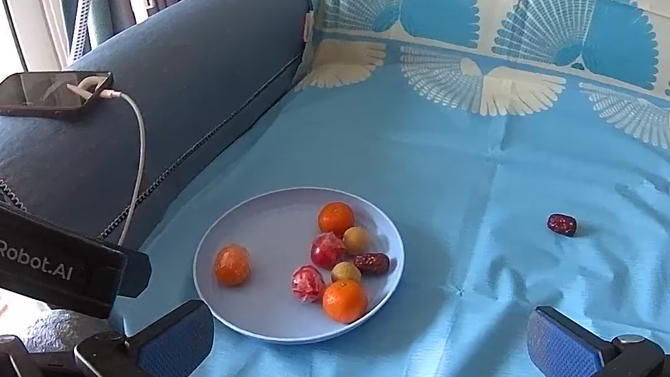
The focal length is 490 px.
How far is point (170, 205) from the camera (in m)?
0.54
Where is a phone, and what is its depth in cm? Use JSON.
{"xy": [26, 93], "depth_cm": 43.1}
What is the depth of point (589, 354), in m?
0.09
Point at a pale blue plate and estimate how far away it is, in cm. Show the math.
Pixel: (275, 225)
Edges: (193, 265), (403, 265)
Apparent size = 403 − 193 = 210 px
Actual size ≈ 20.1 cm
Distance = focal length × actual size ÷ apparent size = 490 × 20.1 ÷ 210 = 46.9 cm
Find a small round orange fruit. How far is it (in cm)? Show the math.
Pixel: (232, 266)
Edges: (231, 244), (231, 286)
Apparent size = 286 − 244 = 42 px
Actual size ≈ 4.0 cm
Distance = focal length × actual size ÷ apparent size = 490 × 4.0 ÷ 42 = 46.7 cm
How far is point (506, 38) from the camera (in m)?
0.74
